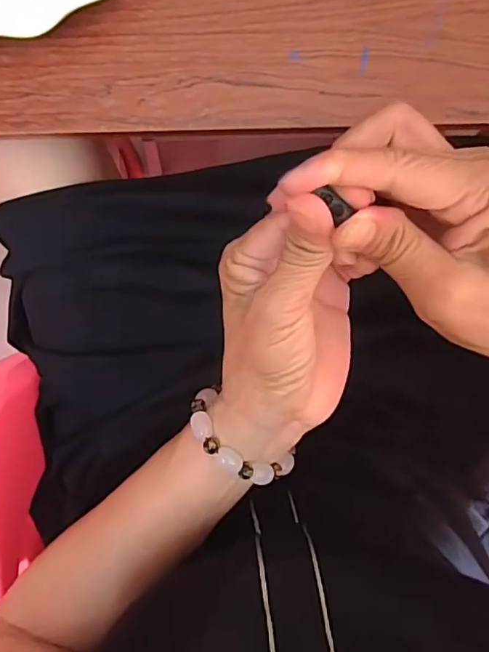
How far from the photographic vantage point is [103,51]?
0.918ft

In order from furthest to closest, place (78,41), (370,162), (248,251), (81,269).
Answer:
(81,269), (78,41), (248,251), (370,162)

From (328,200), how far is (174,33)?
0.156 metres

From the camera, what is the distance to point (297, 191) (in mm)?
205

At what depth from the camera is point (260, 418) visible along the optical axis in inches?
9.73

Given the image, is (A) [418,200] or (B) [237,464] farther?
(B) [237,464]

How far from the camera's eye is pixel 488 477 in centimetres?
43.1

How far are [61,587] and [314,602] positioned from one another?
0.151 m

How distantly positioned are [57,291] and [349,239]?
255mm

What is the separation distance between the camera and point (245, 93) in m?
0.283

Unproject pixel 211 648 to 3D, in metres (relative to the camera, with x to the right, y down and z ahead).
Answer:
(-0.014, 0.128, 0.225)

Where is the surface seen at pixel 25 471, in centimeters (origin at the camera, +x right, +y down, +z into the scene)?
(-16.1, 10.5, 39.1)

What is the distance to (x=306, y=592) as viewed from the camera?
238 millimetres

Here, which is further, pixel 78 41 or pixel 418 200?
pixel 78 41

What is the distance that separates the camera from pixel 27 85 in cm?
28.2

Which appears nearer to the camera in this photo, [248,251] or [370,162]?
[370,162]

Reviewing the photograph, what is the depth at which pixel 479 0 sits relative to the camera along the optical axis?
27.9cm

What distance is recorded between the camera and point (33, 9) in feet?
0.841

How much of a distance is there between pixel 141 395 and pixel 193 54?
0.808 feet

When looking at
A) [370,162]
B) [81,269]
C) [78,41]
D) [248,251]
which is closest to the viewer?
[370,162]

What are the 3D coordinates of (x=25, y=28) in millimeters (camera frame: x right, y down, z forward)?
(-116, -157, 255)

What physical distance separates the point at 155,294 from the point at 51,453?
147mm

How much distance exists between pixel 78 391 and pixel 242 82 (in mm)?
249
